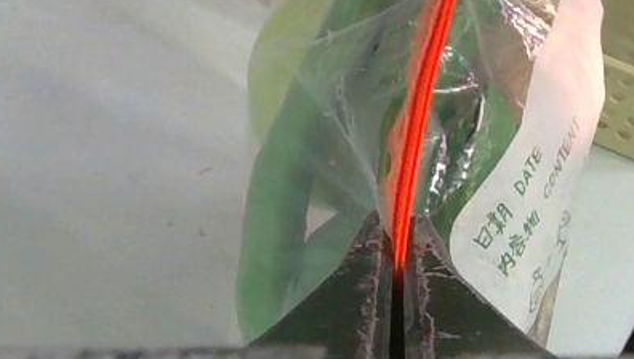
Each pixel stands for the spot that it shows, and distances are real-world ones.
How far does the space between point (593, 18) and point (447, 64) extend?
0.195ft

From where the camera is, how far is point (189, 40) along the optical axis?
44.7cm

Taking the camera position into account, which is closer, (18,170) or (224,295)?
(224,295)

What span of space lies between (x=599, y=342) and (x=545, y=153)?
22.5 centimetres

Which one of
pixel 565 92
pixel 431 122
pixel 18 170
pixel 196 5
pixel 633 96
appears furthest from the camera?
pixel 196 5

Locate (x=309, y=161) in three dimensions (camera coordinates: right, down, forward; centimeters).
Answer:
(-0.1, -0.5, 17.4)

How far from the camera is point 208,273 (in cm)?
37.7

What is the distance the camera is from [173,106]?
1.392ft

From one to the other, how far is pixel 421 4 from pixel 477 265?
0.204 feet

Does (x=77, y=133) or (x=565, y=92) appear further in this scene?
(x=77, y=133)

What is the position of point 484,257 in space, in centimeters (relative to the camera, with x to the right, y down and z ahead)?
(4.0, 1.8, 15.9)

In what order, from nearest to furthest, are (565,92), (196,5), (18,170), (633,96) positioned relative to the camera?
(565,92)
(633,96)
(18,170)
(196,5)

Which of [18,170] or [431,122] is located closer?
[431,122]

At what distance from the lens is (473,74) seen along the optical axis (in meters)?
0.16

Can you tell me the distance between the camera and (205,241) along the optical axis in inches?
15.15

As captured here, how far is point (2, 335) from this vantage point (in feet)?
1.20

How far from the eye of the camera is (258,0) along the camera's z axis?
460mm

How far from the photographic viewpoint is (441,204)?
151mm

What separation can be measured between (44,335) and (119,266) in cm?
4.7

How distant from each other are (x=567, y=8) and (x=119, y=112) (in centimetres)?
30.6

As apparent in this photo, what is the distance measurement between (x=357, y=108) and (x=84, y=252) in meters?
0.27

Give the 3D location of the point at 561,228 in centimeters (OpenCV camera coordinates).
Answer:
(6.5, 1.3, 17.8)

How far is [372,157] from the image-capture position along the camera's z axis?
0.15m
